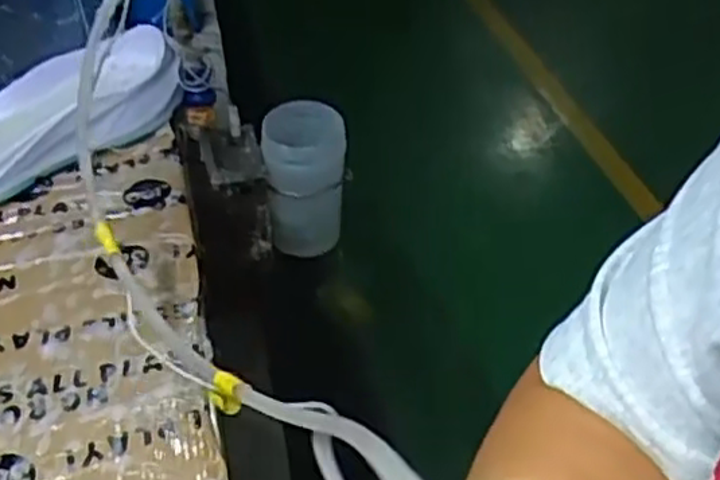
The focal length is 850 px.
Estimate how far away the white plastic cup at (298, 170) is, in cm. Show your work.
Edges: (303, 100), (303, 258)
Physical size ≈ 14.2 cm
Size in the image = 258 - 100 = 158 px
Depth = focal length * physical size / size in the image = 850 * 14.2 / 158 = 76.4 cm
